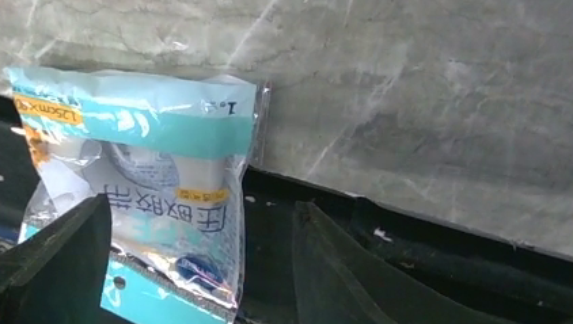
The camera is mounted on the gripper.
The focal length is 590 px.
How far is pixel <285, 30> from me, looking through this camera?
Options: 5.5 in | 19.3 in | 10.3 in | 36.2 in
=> 5.5 in
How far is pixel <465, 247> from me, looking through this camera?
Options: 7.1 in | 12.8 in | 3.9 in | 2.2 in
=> 7.1 in
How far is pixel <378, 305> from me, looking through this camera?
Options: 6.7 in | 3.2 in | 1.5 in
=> 3.2 in
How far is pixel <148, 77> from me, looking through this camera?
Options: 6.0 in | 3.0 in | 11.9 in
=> 6.0 in
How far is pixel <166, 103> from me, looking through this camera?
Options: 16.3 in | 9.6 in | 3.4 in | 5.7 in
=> 5.7 in
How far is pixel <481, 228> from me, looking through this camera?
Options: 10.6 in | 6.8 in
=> 6.8 in
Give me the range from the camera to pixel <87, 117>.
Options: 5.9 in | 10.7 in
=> 5.9 in
